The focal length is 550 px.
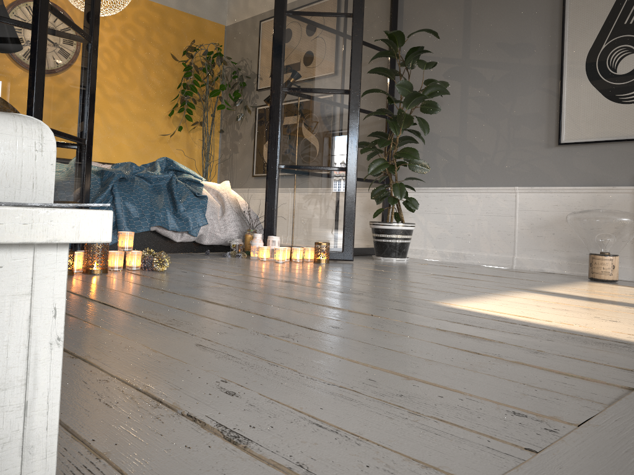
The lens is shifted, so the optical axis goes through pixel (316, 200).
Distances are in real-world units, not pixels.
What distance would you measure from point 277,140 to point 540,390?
302 cm

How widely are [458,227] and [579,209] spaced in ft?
3.05

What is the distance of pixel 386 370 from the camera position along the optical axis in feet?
3.85

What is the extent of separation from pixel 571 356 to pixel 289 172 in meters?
2.73

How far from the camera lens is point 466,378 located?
3.72 feet

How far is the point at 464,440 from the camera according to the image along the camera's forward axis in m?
0.81

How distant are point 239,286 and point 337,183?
1.67 metres

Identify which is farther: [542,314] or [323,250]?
[323,250]

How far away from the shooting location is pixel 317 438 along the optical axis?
797 mm

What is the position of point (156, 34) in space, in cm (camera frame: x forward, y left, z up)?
(615, 180, 186)

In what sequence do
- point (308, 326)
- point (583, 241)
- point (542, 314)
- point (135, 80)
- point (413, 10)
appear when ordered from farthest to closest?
point (135, 80) > point (413, 10) > point (583, 241) > point (542, 314) > point (308, 326)

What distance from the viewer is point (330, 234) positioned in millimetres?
3882

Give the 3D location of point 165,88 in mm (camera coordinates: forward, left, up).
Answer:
(6239, 1724, 1277)

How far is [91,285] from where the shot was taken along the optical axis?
7.25 ft

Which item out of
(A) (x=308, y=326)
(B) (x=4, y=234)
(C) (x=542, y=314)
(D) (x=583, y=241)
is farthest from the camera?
(D) (x=583, y=241)

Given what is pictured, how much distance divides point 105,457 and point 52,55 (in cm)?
229

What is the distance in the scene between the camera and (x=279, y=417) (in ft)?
2.85

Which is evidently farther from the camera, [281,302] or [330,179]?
[330,179]

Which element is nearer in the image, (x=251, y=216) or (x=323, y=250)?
(x=323, y=250)

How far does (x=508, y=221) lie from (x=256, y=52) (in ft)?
11.9

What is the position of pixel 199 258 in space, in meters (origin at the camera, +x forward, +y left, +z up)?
(3.64, 0.78, -0.39)

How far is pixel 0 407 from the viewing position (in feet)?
1.27

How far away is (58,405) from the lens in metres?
0.41
